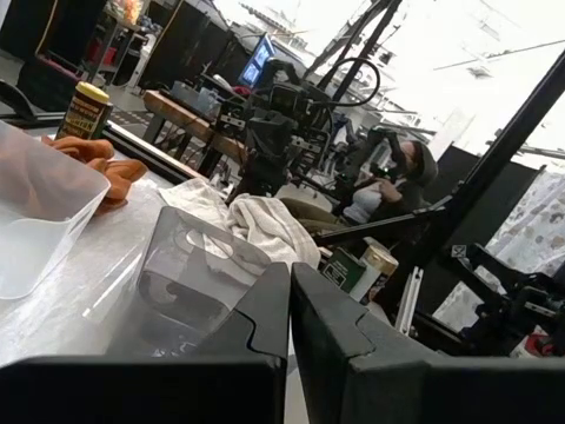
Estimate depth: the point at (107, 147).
48.2 centimeters
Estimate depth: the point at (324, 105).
63.6 centimeters
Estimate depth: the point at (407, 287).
77.5 centimeters
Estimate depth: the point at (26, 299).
29.6 centimeters
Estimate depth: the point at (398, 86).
478.3 centimeters
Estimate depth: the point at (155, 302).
38.9 centimeters
